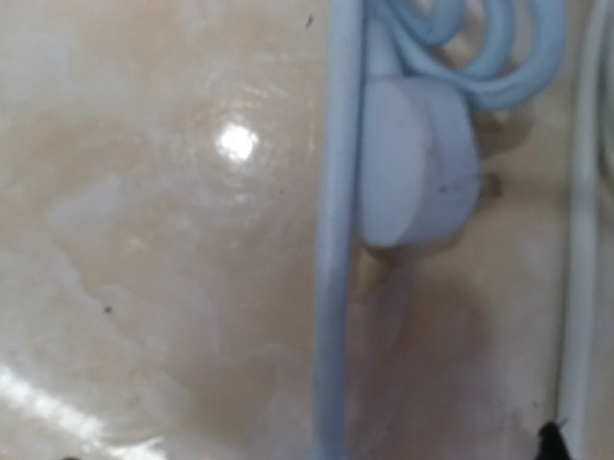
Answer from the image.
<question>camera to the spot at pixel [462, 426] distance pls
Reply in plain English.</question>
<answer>The z-distance from the camera to the spot at pixel [462, 426] is 120 millimetres.</answer>
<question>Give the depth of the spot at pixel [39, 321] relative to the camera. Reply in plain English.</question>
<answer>Seen from the camera, the spot at pixel [39, 321] lies at a depth of 125 millimetres.</answer>
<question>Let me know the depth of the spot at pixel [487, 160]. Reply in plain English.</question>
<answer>The spot at pixel [487, 160] has a depth from the camera of 123 millimetres.</answer>
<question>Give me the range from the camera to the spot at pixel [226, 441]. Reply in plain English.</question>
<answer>Looking through the camera, the spot at pixel [226, 441] is about 122 millimetres away.</answer>
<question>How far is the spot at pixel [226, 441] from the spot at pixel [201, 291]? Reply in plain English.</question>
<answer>The real-world distance between the spot at pixel [226, 441] and the spot at pixel [201, 291] is approximately 40 millimetres.</answer>
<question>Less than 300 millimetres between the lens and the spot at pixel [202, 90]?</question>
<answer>yep</answer>
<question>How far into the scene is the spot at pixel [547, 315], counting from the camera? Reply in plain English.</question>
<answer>The camera sees the spot at pixel [547, 315] at a depth of 121 millimetres.</answer>
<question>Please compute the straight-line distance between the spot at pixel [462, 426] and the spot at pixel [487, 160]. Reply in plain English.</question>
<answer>A straight line from the spot at pixel [462, 426] to the spot at pixel [487, 160] would be 70 millimetres long.</answer>
